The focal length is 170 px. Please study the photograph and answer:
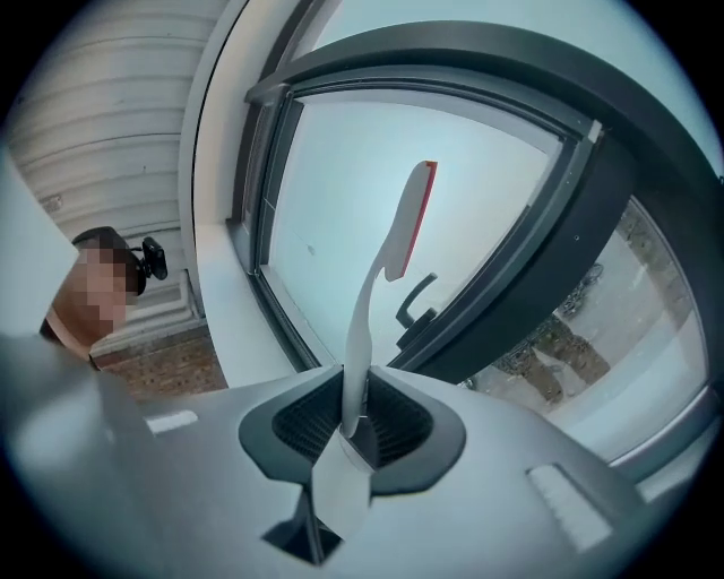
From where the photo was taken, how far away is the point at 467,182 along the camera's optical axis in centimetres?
22.9

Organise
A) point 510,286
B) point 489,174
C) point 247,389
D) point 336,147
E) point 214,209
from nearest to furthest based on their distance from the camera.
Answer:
point 247,389, point 510,286, point 489,174, point 336,147, point 214,209

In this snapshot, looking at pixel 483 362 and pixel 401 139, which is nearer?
pixel 483 362

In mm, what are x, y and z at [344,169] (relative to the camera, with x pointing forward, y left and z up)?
(391, 46, 290)

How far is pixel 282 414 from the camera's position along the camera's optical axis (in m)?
0.053

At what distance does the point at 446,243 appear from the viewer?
0.901ft

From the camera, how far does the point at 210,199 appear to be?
0.884 metres

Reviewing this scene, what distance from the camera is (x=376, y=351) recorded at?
43.5 cm

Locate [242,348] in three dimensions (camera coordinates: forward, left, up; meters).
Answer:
(0.550, 0.455, -0.253)

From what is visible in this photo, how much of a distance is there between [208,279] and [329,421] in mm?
955

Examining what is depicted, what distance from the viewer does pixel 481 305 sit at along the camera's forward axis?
20.2cm

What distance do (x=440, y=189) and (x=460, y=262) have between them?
0.433 ft

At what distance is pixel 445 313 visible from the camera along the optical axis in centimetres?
26.1

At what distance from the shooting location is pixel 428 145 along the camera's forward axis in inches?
9.93

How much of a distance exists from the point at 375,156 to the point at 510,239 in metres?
0.315

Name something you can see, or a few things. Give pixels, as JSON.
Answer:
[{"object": "glass", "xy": [362, 171]}, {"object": "squeegee", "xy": [390, 238]}]

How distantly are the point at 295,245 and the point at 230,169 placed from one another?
2.995 feet

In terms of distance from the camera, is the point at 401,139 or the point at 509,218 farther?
the point at 401,139
